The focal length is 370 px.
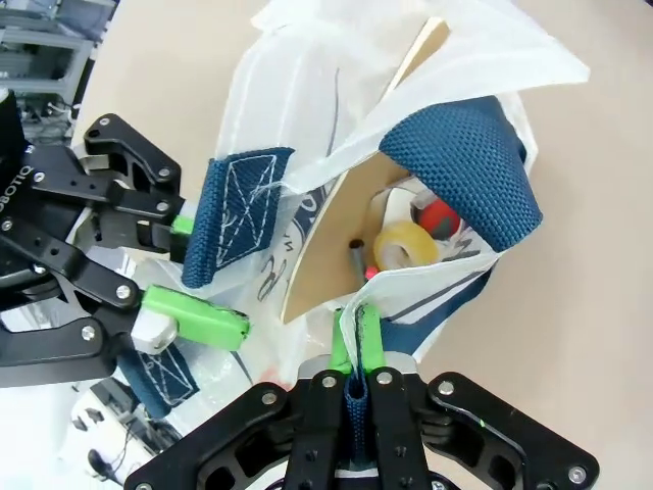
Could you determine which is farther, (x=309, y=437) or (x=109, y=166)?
(x=109, y=166)

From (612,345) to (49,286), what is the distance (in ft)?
1.377

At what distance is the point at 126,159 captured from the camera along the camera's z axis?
0.537 ft

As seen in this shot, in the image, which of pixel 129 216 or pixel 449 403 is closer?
pixel 449 403

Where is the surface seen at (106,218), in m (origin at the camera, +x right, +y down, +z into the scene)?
(-0.093, -0.016, 0.143)

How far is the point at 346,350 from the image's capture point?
0.397 ft

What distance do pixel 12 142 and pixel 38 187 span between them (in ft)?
0.096

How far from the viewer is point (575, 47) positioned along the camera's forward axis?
0.825 ft

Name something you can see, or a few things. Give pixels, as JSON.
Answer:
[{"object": "flat brown box", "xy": [342, 230]}]

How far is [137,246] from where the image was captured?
157 millimetres

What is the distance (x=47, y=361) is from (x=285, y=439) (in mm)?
84

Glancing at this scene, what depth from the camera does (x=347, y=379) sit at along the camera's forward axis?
109 millimetres

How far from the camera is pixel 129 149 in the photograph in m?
0.158

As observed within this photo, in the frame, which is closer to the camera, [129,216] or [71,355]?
[71,355]

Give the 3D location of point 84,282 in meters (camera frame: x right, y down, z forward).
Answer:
(-0.086, 0.009, 0.116)

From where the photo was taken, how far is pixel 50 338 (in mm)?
103

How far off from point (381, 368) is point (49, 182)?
154 millimetres

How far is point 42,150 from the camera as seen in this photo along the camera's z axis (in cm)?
14.0
